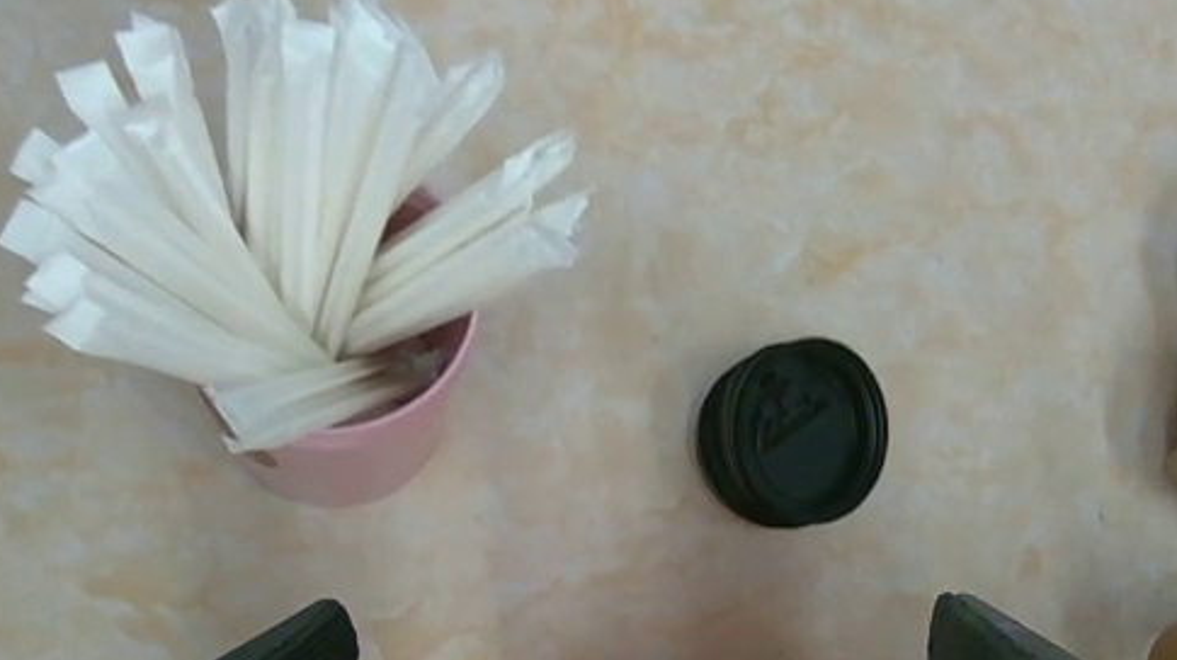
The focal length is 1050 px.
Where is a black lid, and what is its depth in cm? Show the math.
Position in the image: (792, 425)
Edge pixels: (700, 453), (884, 417)
Apparent span = sqrt((884 - 700)^2 + (453 - 417)^2) = 187 px
Actual span: about 9.8 cm
Depth = focal length * actual span / apparent span = 1050 * 9.8 / 187 = 55.0 cm
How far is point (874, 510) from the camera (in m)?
0.579
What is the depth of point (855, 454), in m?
0.538
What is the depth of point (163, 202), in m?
0.321
